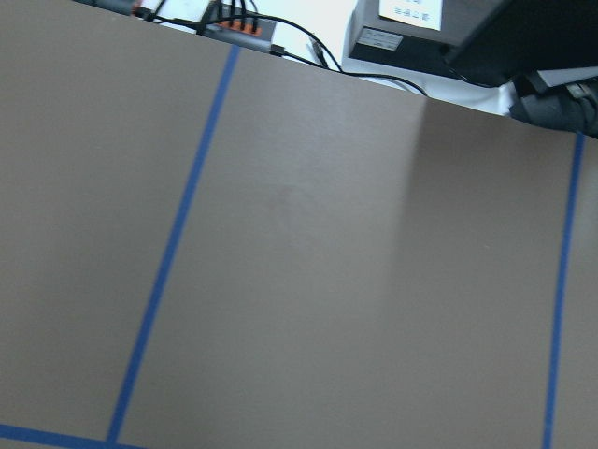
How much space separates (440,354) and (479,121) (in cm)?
25.1

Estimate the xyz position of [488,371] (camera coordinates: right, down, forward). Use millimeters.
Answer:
(183, 144, 416)

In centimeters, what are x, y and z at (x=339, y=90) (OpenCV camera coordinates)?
(4.2, -13.9, 45.3)

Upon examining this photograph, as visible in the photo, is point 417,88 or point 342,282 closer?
point 342,282

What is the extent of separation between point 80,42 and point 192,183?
0.594ft

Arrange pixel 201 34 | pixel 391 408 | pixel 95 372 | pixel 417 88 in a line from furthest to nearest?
1. pixel 417 88
2. pixel 201 34
3. pixel 391 408
4. pixel 95 372

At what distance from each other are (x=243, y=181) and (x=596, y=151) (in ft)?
1.30

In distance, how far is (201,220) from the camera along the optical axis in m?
0.41

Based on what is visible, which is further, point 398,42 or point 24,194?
point 398,42

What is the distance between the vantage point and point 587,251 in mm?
456

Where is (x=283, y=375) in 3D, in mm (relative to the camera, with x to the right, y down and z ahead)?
(-14, 137, 387)

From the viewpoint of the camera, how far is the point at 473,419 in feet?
1.33

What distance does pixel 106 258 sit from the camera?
1.272 feet

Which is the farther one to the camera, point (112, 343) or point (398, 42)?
point (398, 42)

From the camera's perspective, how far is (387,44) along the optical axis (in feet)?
1.58

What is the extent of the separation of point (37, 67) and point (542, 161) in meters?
0.53

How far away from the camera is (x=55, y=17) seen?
425 mm

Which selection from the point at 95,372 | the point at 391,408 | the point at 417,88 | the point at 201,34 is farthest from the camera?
the point at 417,88

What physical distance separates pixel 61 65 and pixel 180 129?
0.13 metres

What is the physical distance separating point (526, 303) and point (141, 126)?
1.379ft

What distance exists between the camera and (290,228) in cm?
41.6

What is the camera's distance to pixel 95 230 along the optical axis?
391mm

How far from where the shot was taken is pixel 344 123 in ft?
1.46
